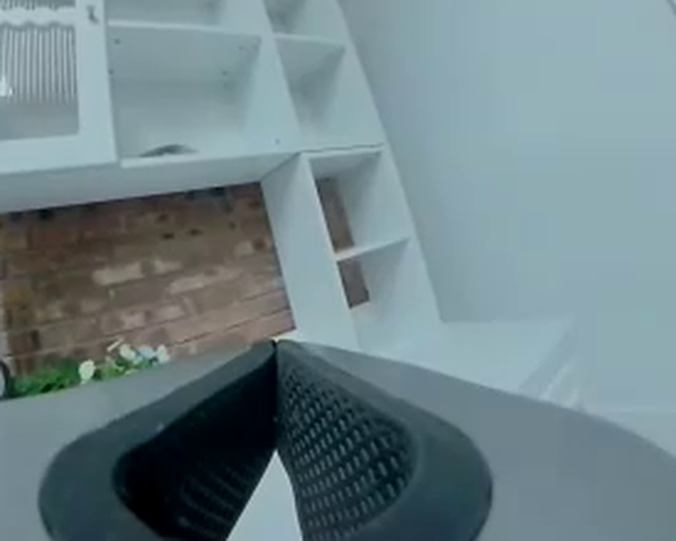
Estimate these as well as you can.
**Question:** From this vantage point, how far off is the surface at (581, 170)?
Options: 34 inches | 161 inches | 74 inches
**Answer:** 34 inches

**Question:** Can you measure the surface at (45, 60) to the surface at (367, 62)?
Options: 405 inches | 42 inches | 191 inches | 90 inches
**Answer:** 42 inches

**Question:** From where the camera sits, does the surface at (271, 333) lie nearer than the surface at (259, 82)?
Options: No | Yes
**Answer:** No

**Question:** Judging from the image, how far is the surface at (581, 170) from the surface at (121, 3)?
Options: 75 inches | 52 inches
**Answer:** 52 inches

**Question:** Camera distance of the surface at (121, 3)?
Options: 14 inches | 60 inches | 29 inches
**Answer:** 29 inches

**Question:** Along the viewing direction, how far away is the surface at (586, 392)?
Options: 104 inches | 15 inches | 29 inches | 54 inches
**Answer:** 29 inches

